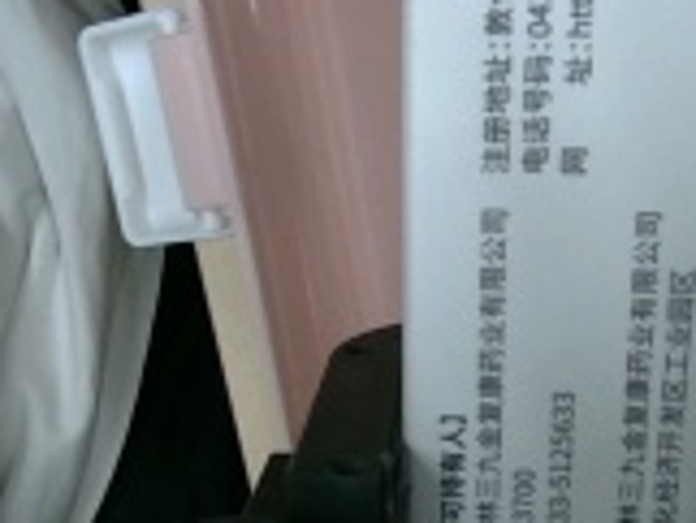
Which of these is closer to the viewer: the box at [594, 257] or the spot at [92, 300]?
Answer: the box at [594, 257]
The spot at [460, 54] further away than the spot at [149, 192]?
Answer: no
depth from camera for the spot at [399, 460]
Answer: 80 mm
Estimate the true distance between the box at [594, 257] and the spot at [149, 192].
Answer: 151 mm
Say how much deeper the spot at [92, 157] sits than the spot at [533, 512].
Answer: 261 mm
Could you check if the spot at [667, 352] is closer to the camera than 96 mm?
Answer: yes
